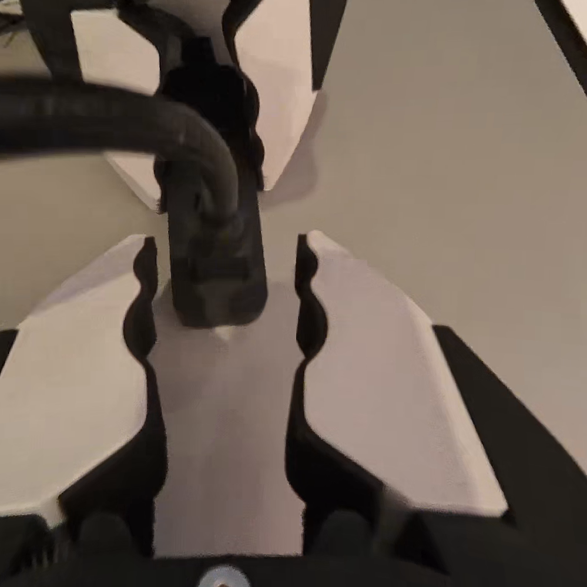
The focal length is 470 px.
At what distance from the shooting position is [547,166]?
0.825ft

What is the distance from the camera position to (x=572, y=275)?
9.39 inches

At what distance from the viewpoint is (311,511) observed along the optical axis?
0.192 metres

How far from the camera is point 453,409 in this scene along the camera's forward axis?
0.268 feet

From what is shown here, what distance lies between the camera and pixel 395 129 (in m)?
0.243

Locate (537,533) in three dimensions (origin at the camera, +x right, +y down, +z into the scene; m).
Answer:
(0.030, 0.030, 0.066)

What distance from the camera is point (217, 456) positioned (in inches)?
7.62

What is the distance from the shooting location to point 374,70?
0.250m

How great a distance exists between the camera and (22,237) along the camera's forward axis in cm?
19.9

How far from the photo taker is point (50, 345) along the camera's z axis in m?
0.084
